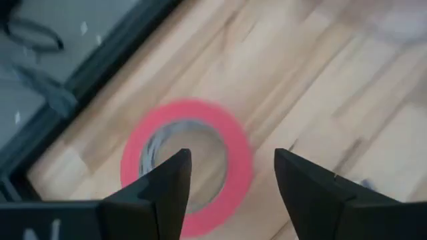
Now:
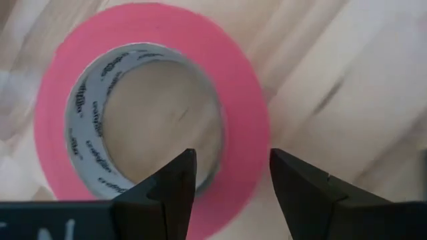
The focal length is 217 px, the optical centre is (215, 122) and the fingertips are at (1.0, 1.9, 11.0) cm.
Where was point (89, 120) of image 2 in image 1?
[149, 159]
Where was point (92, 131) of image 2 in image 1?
[149, 165]
